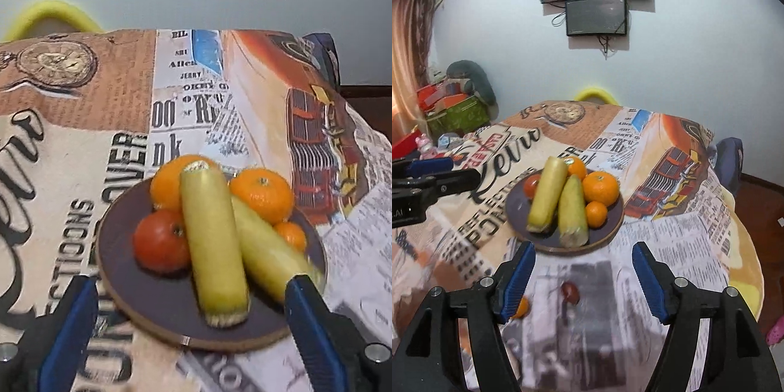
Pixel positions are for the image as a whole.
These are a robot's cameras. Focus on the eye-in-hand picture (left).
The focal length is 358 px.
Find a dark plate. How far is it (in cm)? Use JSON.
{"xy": [122, 274], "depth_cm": 26.7}
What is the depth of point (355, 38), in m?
1.578
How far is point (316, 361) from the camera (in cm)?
8.3
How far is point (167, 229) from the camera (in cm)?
26.3
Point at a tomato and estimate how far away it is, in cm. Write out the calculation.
Pixel: (159, 241)
Endpoints: (152, 212), (165, 275)
Span in pixels = √((165 − 152)² + (275 − 212)²) = 64 px
True span ≈ 4.9 cm
Distance = focal length × true span ÷ span in pixels = 358 × 4.9 ÷ 64 = 27.4 cm
